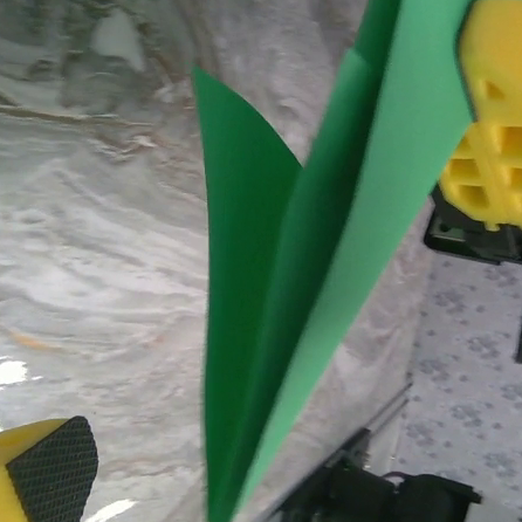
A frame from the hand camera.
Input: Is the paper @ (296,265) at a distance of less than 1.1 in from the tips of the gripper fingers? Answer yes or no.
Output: No
